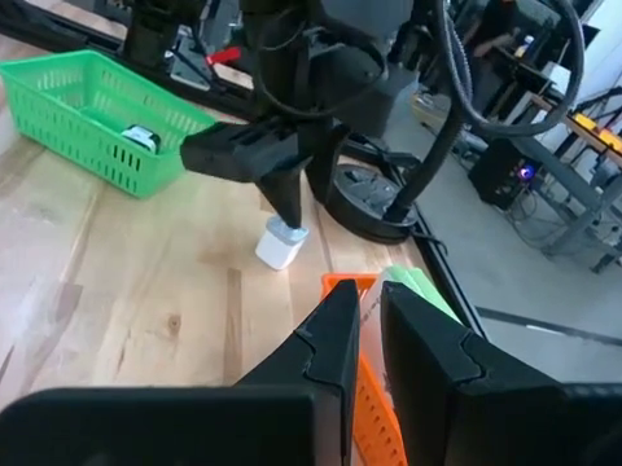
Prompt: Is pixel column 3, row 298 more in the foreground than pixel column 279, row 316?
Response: Yes.

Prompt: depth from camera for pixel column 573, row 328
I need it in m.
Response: 2.276 metres.

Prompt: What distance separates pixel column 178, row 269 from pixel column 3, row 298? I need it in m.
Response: 0.109 metres.

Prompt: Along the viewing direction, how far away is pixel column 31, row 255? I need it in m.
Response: 0.292 metres.

